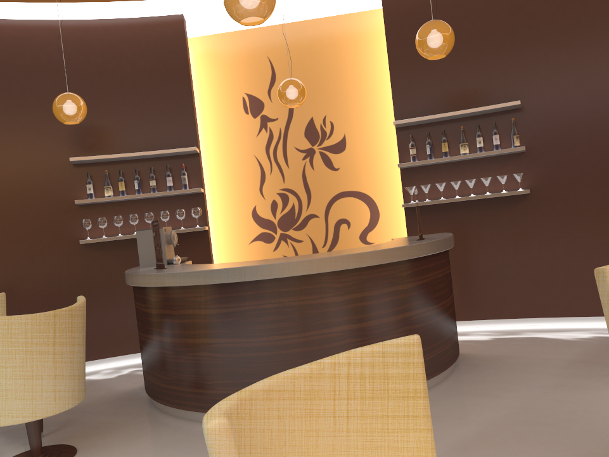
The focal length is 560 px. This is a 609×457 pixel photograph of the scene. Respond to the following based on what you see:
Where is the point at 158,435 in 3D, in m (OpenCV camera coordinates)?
(-1.01, 1.42, 3.85)

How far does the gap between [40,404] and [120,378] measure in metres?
2.29

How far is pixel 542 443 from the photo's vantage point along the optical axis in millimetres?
3069

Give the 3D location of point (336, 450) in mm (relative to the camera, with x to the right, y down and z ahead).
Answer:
(81, 572, 1441)

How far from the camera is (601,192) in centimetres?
540

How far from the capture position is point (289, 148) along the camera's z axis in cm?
699

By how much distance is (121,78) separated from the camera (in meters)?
6.21

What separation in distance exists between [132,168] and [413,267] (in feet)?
11.7

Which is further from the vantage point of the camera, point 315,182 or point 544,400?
point 315,182

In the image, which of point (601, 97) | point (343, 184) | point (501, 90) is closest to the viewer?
point (601, 97)

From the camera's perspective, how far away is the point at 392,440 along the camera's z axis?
4.87 ft

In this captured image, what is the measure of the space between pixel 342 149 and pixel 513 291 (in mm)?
2591

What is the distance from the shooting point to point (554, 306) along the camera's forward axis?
5.66 m

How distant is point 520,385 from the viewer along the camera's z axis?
406 cm

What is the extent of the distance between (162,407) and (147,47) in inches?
156

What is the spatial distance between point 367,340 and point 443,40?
230cm

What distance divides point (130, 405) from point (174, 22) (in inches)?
162

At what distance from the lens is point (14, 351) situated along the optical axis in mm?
3276

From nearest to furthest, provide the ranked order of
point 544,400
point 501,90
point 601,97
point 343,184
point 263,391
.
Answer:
point 263,391 → point 544,400 → point 601,97 → point 501,90 → point 343,184

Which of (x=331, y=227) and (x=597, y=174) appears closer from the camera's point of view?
(x=597, y=174)

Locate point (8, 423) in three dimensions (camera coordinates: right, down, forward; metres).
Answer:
(-1.75, 1.15, 3.31)

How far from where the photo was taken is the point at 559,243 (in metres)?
5.61

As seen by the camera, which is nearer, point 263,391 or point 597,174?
point 263,391
